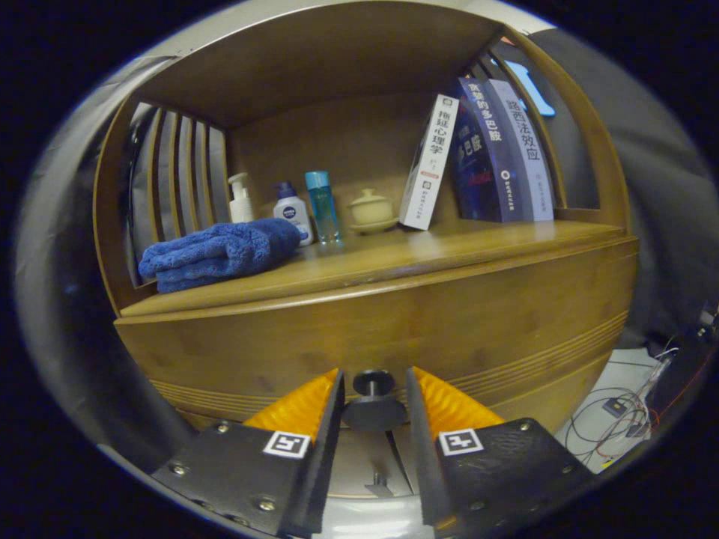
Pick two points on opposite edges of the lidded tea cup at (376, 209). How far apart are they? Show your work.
Physical span ≈ 6.6 cm
Opposite edges: (350, 213), (392, 207)
Apparent span = √((392 - 350)² + (213 - 207)²) = 42 px
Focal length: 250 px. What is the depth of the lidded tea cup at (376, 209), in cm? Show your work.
Distance from the camera = focal length × physical span / apparent span = 250 × 6.6 / 42 = 39.3 cm
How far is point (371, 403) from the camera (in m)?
0.111
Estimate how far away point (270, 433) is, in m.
0.064
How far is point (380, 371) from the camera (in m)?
0.144
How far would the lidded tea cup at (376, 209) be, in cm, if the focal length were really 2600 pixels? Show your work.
Distance from the camera = focal length × physical span / apparent span = 2600 × 6.6 / 42 = 408.6 cm
